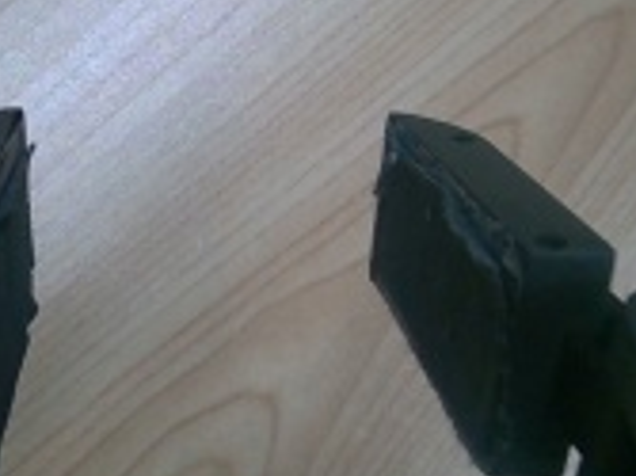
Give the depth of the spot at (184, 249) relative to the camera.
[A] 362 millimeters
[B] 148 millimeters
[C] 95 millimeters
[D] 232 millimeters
[B]

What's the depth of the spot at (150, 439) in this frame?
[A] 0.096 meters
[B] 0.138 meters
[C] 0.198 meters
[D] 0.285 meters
[B]

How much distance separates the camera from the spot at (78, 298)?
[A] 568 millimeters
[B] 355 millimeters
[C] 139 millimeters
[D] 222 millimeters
[C]

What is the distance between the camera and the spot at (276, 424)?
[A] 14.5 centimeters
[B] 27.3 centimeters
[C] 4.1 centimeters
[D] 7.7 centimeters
[A]

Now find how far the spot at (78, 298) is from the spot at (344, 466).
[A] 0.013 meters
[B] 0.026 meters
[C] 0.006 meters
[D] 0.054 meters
[D]

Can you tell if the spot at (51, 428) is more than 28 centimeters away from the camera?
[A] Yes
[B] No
[B]

